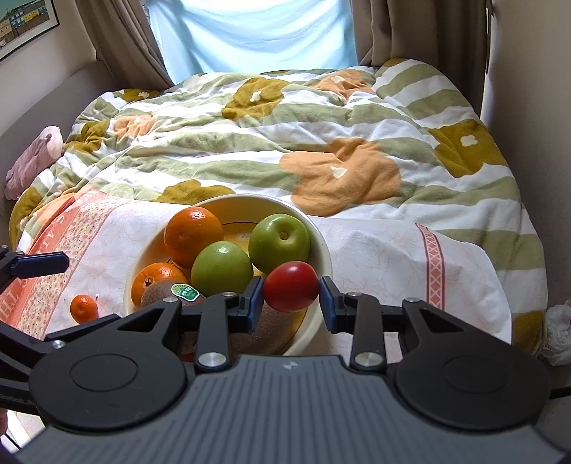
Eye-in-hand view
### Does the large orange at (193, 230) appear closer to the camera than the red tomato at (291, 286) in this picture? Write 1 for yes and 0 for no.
0

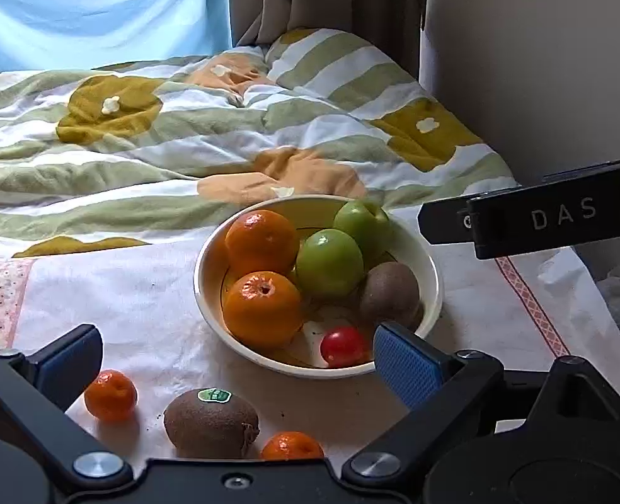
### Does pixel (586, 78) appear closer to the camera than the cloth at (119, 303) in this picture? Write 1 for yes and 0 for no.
0

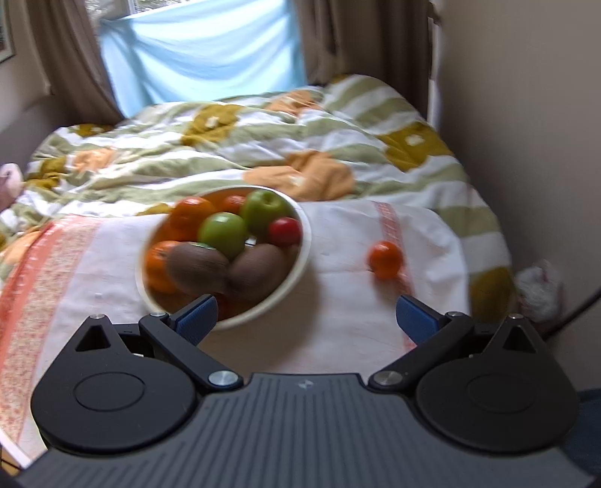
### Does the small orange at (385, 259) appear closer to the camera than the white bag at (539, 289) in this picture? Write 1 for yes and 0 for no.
1

